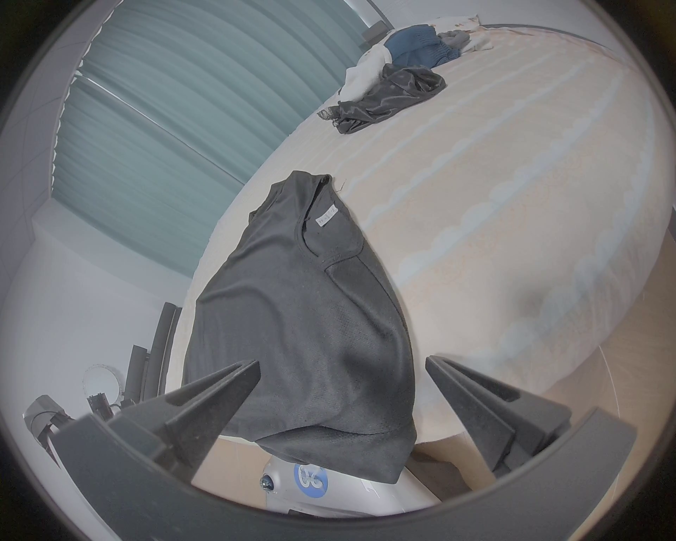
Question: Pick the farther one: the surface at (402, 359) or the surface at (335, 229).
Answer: surface at (335, 229)

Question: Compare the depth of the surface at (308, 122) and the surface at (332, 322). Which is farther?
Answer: surface at (308, 122)

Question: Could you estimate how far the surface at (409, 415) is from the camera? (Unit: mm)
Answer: 88

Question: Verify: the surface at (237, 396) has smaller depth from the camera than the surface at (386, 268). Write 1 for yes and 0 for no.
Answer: 1

